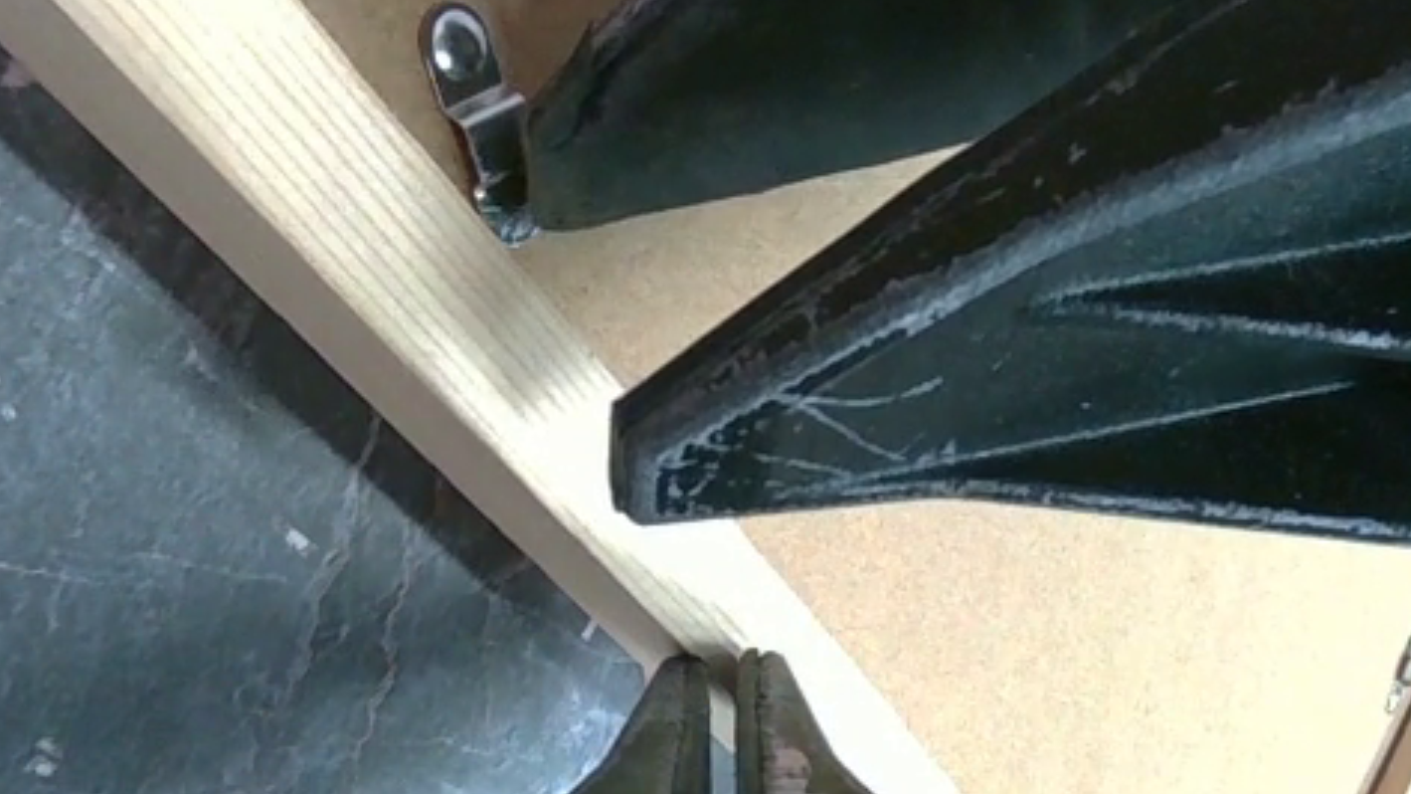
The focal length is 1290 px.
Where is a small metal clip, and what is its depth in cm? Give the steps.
Location: (481, 102)
Endpoints: (447, 5), (527, 236)
Apparent size = √((527 − 447)² + (236 − 5)²) = 244 px
Real size ≈ 2.2 cm
Distance from the camera = focal length × real size ÷ apparent size = 1290 × 2.2 ÷ 244 = 11.6 cm
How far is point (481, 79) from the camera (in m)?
0.120
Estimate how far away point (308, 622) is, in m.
0.132
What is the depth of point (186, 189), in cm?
10.5
